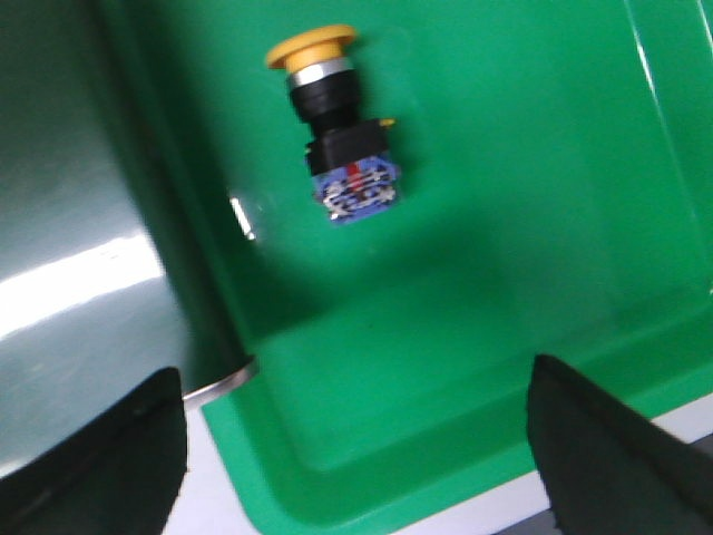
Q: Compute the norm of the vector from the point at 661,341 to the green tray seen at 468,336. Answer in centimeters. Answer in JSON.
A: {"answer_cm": 9.3}
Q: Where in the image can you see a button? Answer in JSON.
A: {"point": [335, 127]}
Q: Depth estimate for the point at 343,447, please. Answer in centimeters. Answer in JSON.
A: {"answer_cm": 26.2}
